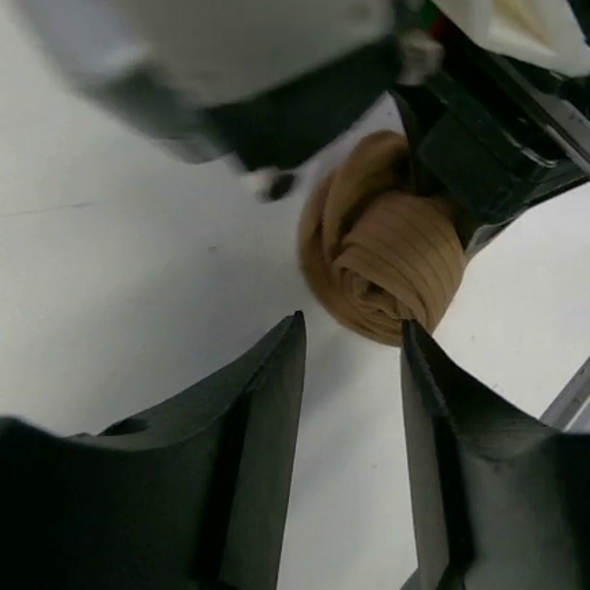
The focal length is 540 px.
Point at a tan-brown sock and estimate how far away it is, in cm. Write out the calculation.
Location: (382, 256)
Edge pixels: (330, 175), (436, 323)
Size in the image = √((436 - 330)² + (323 - 175)²) = 182 px
True size ≈ 6.6 cm
Distance from the camera = focal length · true size / size in the image = 540 · 6.6 / 182 = 19.6 cm
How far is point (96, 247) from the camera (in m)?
0.17
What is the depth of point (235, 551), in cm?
8.3
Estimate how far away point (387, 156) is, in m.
0.20
